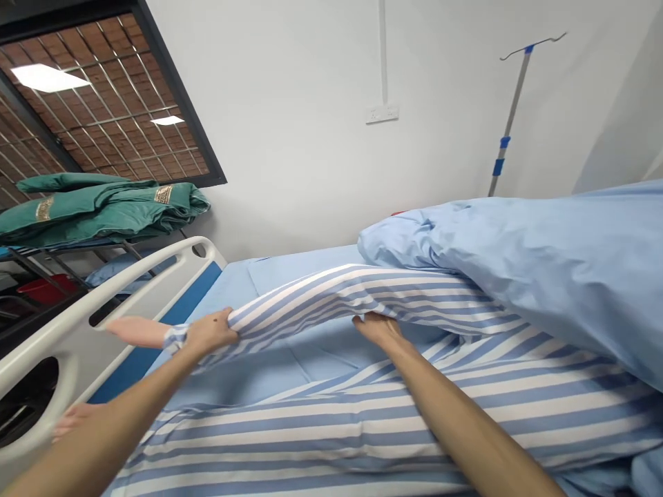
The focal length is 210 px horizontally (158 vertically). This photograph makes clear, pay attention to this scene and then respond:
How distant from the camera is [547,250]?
347 millimetres

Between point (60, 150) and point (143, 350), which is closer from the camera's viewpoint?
point (143, 350)

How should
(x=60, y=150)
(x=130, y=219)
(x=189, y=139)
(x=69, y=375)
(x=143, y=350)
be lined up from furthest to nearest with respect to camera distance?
(x=189, y=139) → (x=60, y=150) → (x=130, y=219) → (x=143, y=350) → (x=69, y=375)

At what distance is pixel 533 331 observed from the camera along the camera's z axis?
42.5 centimetres

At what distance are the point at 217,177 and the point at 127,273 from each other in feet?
3.335

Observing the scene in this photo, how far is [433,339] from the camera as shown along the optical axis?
52.8 cm

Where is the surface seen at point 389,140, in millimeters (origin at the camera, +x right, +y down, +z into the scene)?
(326, -839, 1311)

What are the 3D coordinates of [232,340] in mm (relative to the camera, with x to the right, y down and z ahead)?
(-189, 231, 384)

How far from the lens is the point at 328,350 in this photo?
528mm

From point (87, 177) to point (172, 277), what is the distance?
1036 mm

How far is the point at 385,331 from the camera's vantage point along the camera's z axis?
0.408 m

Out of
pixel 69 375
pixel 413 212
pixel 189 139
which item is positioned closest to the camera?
pixel 69 375

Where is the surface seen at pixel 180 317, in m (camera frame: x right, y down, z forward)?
(-0.500, 0.302, 0.648)

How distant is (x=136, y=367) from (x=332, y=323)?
0.483m

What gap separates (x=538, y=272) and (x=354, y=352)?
0.406 metres

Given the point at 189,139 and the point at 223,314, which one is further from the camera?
the point at 189,139

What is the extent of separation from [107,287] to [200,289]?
0.360 meters

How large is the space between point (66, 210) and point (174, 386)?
1.260 meters

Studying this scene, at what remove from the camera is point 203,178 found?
1258 mm

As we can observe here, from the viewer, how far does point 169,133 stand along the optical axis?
1.907m

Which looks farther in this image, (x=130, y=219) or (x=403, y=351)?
(x=130, y=219)

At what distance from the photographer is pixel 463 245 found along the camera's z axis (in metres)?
0.444

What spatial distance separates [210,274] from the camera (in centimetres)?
87.8
